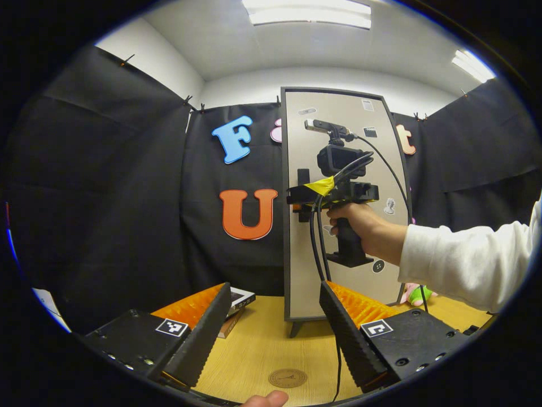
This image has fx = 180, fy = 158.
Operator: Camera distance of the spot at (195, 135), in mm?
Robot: 998 millimeters
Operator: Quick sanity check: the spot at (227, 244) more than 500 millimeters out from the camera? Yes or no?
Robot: yes
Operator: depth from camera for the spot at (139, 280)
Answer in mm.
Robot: 600 millimeters
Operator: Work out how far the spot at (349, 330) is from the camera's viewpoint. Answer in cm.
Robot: 7.2 centimeters
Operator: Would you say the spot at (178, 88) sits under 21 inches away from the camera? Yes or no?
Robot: no
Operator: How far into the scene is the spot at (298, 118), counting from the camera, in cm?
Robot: 47.8 centimeters
